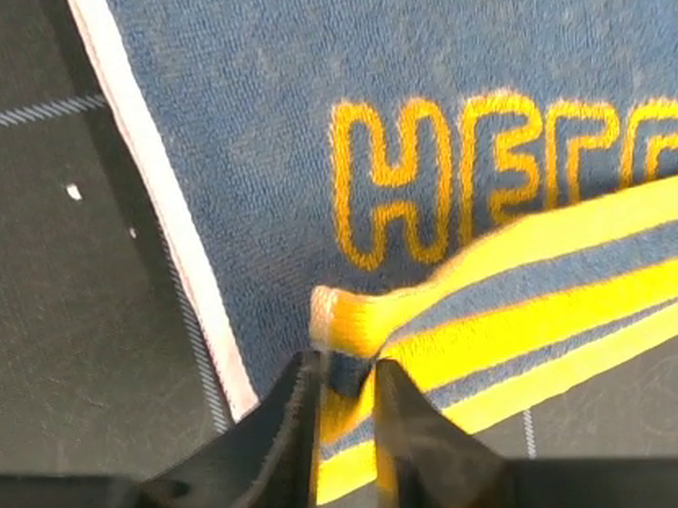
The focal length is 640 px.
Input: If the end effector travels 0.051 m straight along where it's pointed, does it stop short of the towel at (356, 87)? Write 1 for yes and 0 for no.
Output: 1
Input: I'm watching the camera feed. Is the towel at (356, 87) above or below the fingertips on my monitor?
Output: above
